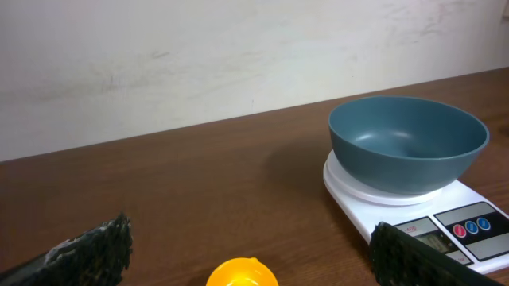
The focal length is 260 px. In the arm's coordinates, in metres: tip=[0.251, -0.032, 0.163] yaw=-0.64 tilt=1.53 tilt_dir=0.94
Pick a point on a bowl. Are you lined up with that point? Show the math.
Bowl: pixel (409, 140)
Going straight down, the gripper lands: below the image
Offset right in the image ≈ 0.207 m
Offset up in the image ≈ 0.261 m
Image right, in the arm's axes = (cos(yaw), sin(yaw)) = (cos(-0.64), sin(-0.64)) = (0.802, -0.597)
Image up, in the arm's axes = (-sin(yaw), cos(yaw)) = (0.597, 0.802)
Move = offset right · image right + offset up · image up = 0.207 · (0.802, -0.597) + 0.261 · (0.597, 0.802) = (0.322, 0.086) m
Target = tip + move = (0.251, -0.032) + (0.322, 0.086) = (0.573, 0.054) m
Length of the move = √(0.322² + 0.086²) = 0.333 m
Lined up (within 0.02 m)? 0.333 ≥ 0.02, so no
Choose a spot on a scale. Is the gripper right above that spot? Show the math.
Scale: pixel (449, 217)
Going straight down, the gripper lands: below the image
Offset right in the image ≈ 0.195 m
Offset up in the image ≈ 0.140 m
Image right, in the arm's axes = (cos(yaw), sin(yaw)) = (cos(-0.64), sin(-0.64)) = (0.802, -0.597)
Image up, in the arm's axes = (-sin(yaw), cos(yaw)) = (0.597, 0.802)
Move = offset right · image right + offset up · image up = 0.195 · (0.802, -0.597) + 0.140 · (0.597, 0.802) = (0.240, -0.004) m
Target = tip + move = (0.251, -0.032) + (0.240, -0.004) = (0.491, -0.036) m
Length of the move = √(0.240² + (-0.004)²) = 0.240 m
Lined up (within 0.02 m)? 0.240 ≥ 0.02, so no
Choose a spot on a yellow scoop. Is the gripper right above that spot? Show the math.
Yellow scoop: pixel (242, 271)
Going straight down, the gripper lands: below the image
Offset right in the image ≈ -0.030 m
Offset up in the image ≈ 0.090 m
Image right, in the arm's axes = (cos(yaw), sin(yaw)) = (cos(-0.64), sin(-0.64)) = (0.802, -0.597)
Image up, in the arm's axes = (-sin(yaw), cos(yaw)) = (0.597, 0.802)
Move = offset right · image right + offset up · image up = -0.030 · (0.802, -0.597) + 0.090 · (0.597, 0.802) = (0.030, 0.090) m
Target = tip + move = (0.251, -0.032) + (0.030, 0.090) = (0.281, 0.058) m
Length of the move = √(0.030² + 0.090²) = 0.095 m
Lined up (within 0.02 m)? 0.095 ≥ 0.02, so no
